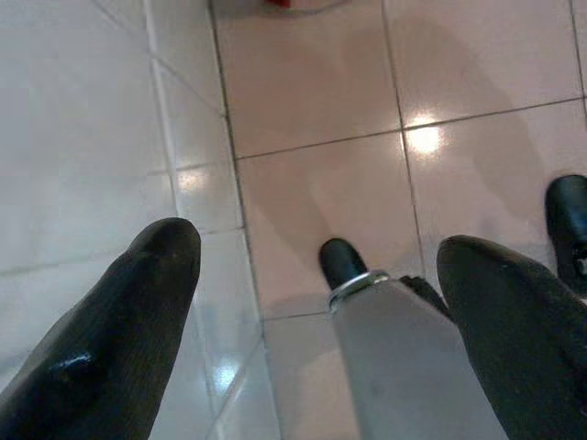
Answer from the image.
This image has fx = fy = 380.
the surface at column 453, row 171 camera range ... 62 centimeters
the surface at column 484, row 15 vs the surface at column 87, row 212 closest ... The surface at column 87, row 212
the surface at column 249, row 71 depth from viewpoint ... 66 centimeters
which nearer the surface at column 221, row 181 vs the surface at column 175, row 287 ... The surface at column 175, row 287
the surface at column 278, row 236 camera depth ... 67 centimeters
Euclidean the surface at column 453, row 171–the surface at column 249, row 71 ... 39 centimeters
real distance the surface at column 175, row 287 to the surface at column 87, row 212 ... 27 centimeters
range the surface at column 278, row 236 to the surface at column 484, row 15 ... 50 centimeters
